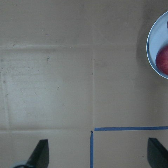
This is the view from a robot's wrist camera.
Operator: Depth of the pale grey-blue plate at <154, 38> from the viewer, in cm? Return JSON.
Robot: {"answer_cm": 41.3}
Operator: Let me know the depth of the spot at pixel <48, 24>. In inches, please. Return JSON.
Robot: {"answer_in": 16.2}
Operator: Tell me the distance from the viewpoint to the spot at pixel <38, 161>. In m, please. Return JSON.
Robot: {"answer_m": 0.116}
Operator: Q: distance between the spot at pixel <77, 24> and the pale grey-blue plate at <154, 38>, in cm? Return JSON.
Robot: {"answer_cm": 20.0}
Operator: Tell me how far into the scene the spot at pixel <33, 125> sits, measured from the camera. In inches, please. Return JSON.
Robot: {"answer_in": 18.6}
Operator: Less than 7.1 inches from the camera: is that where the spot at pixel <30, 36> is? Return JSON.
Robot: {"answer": false}
